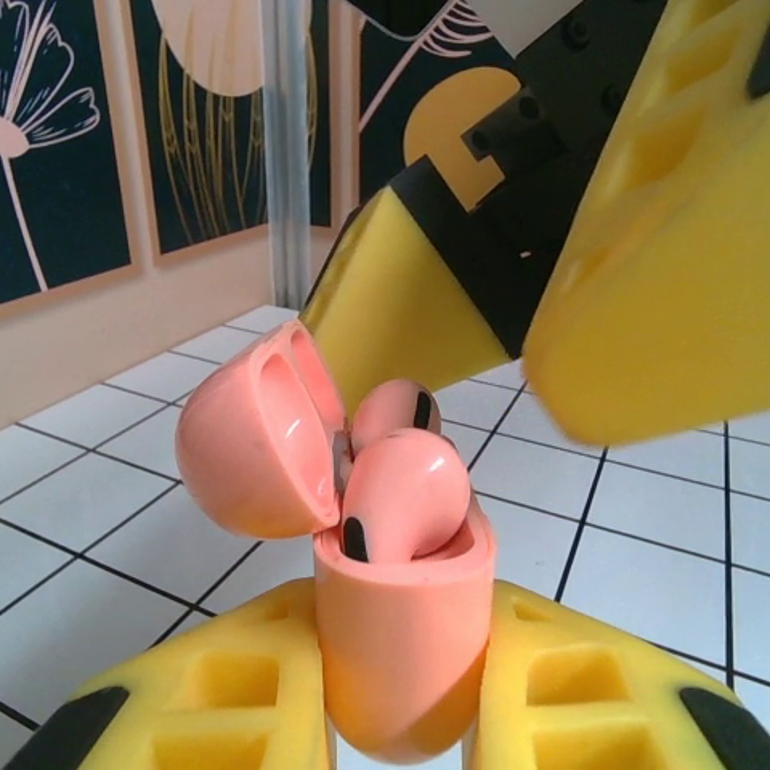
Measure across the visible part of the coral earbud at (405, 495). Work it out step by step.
Physical span: about 1.5 cm
Opposite edges: (345, 495), (470, 495)
Span in the image = 470 - 345 = 125 px
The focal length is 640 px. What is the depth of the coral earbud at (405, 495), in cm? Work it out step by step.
Distance = focal length * physical span / span in the image = 640 * 1.5 / 125 = 7.7 cm
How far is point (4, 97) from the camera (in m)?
0.52
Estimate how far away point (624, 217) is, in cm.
6.8
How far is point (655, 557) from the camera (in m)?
0.44
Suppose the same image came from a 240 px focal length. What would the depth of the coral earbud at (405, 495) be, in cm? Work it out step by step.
Distance = focal length * physical span / span in the image = 240 * 1.5 / 125 = 2.9 cm
